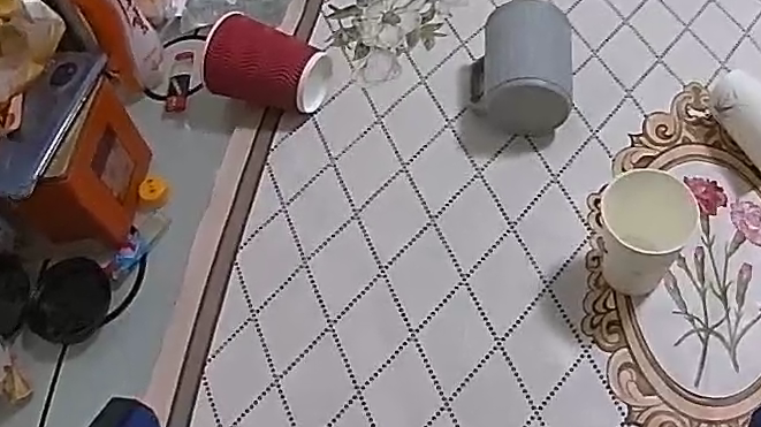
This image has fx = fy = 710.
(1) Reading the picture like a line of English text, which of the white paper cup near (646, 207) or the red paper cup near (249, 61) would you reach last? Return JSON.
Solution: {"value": "the white paper cup"}
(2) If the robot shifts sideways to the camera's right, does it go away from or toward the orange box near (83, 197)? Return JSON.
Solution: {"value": "away from"}
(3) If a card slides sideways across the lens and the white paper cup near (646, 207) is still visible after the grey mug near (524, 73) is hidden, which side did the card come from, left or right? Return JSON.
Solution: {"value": "left"}
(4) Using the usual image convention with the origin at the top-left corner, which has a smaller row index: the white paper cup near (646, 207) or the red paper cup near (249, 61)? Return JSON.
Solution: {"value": "the red paper cup"}
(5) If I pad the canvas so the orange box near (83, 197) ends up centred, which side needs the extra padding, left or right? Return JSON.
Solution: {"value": "left"}
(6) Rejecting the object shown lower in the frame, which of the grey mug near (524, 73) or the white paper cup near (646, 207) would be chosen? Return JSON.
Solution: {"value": "the grey mug"}
